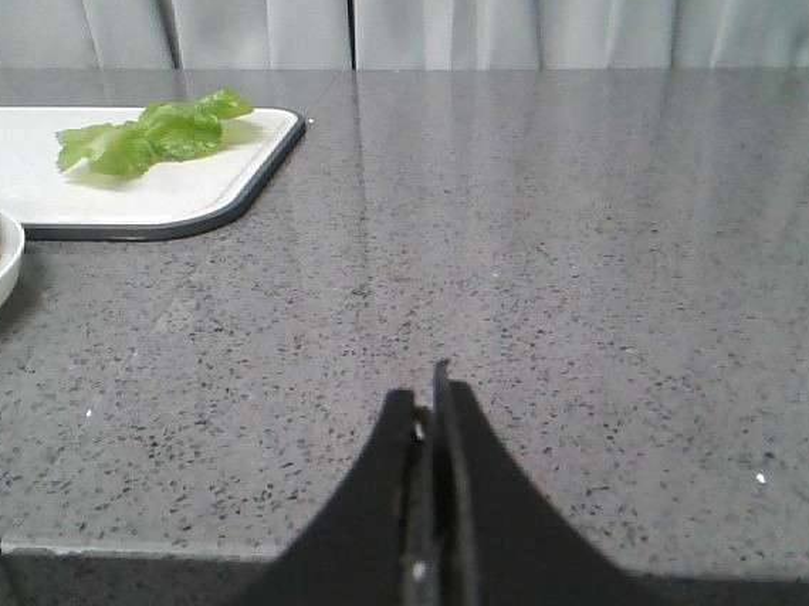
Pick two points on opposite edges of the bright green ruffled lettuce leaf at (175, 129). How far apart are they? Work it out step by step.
Real span ~ 14.3 cm
Edge pixels: (58, 166), (252, 106)
Span in the image = sqrt((252 - 58)**2 + (166 - 106)**2) = 203 px
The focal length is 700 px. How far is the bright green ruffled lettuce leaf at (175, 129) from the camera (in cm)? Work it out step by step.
Distance from the camera = focal length * real span / span in the image = 700 * 14.3 / 203 = 49.3 cm
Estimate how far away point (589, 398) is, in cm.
25.2
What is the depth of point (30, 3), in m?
0.745
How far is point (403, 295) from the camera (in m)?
0.320
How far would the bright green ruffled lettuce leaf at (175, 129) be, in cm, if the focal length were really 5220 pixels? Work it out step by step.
Distance from the camera = focal length * real span / span in the image = 5220 * 14.3 / 203 = 367.7 cm
